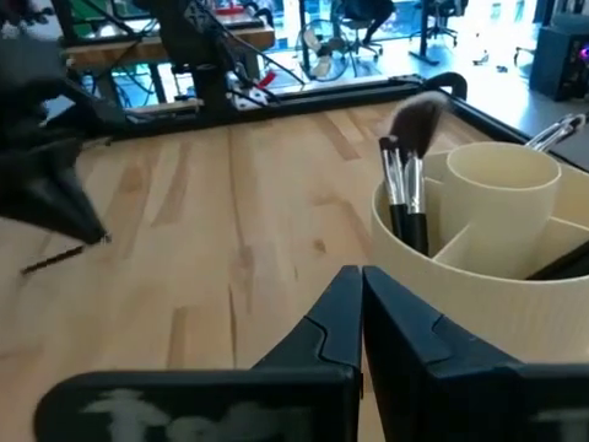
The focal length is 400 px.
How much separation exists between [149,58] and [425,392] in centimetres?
174.5

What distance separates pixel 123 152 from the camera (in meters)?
0.61

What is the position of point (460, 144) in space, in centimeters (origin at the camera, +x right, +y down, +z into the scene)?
(22.5, -10.4, 52.0)

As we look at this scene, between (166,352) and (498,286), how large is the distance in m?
0.22

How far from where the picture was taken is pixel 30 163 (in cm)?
28.4

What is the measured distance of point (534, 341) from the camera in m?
0.19

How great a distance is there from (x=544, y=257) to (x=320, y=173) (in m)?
0.30

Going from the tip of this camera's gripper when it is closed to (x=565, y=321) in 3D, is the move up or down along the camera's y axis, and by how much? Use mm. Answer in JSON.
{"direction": "down", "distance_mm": 32}

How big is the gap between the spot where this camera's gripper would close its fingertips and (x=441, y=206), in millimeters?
162

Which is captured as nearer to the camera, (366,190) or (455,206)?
(455,206)

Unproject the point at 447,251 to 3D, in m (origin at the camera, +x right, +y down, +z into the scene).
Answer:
(0.082, 0.016, 0.206)

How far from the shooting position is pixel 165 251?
1.273 ft

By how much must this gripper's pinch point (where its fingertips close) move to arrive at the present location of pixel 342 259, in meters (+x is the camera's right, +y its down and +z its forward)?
(0.023, 0.016, 0.239)

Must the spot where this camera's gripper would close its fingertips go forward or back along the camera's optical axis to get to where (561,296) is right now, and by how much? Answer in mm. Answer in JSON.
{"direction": "forward", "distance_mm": 69}

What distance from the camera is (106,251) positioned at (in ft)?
1.30

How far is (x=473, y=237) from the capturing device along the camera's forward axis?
0.23 metres

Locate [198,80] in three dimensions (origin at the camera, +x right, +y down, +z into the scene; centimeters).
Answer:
(-14.9, -22.0, 63.7)

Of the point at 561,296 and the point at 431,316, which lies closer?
the point at 431,316

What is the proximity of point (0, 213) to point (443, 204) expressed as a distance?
299 millimetres

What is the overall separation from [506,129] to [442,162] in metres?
0.27

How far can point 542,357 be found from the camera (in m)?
0.20

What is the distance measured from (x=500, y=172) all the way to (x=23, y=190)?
316 mm

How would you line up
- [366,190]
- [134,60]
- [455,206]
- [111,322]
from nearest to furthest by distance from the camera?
[455,206]
[111,322]
[366,190]
[134,60]

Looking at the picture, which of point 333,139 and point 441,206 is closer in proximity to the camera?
point 441,206

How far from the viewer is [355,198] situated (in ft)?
1.41

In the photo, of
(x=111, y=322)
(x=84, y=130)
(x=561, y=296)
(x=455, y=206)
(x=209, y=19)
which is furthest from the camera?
(x=209, y=19)

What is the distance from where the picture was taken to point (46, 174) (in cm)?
29.5
